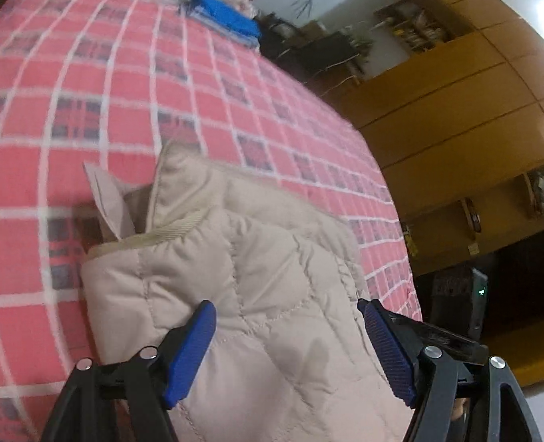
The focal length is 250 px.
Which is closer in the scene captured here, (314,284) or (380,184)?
(314,284)

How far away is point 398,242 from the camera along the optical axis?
1.734 feet

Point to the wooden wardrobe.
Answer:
(490,126)

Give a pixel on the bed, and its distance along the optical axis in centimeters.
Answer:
[102, 98], 14.5 centimeters

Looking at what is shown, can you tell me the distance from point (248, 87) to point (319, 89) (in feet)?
5.857

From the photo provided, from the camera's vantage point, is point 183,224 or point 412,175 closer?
point 183,224

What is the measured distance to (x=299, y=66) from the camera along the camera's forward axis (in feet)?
5.480

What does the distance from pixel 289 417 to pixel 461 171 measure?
5.071 ft

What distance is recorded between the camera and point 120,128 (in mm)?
152

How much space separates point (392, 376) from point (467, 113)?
5.491 feet

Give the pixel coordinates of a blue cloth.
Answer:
(226,16)

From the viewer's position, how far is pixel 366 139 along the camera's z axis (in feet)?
5.057

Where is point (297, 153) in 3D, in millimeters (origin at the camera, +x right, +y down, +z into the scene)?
(34, -92, 327)

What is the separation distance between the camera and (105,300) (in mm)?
86

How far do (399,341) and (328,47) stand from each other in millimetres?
2199

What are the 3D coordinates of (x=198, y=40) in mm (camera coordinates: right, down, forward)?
(-107, -255, 268)

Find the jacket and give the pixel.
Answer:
(258, 286)

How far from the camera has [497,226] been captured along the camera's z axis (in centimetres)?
106.4

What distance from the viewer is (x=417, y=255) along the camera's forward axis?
5.013 ft

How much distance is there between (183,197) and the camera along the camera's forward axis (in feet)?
0.437

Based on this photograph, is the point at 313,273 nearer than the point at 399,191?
Yes
